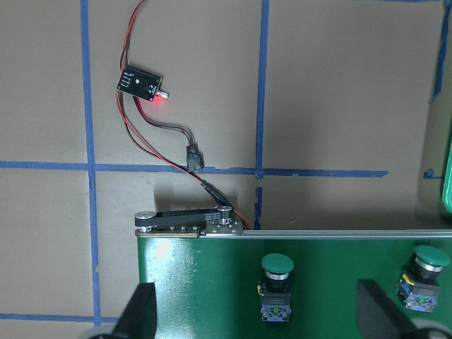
Q1. How far should the jaws open to grab the green button @ 275,263? (Unit: inches)
A1. 1.0 inches.

Q2. What's the biggest dimension of the green button @ 275,263? (Unit: inches)
A2. 1.5 inches.

